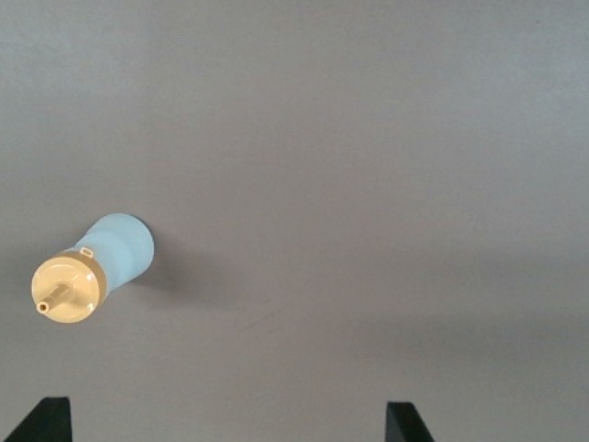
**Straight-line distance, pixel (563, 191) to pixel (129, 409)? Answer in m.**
It's about 0.520 m.

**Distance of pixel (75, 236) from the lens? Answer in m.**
About 0.552 m.

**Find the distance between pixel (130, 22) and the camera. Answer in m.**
The depth is 0.519 m.

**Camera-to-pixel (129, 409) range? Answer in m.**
0.587 m from the camera.

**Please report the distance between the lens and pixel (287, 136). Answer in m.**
I'd say 0.544 m.

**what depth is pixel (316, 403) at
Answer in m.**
About 0.595 m from the camera.

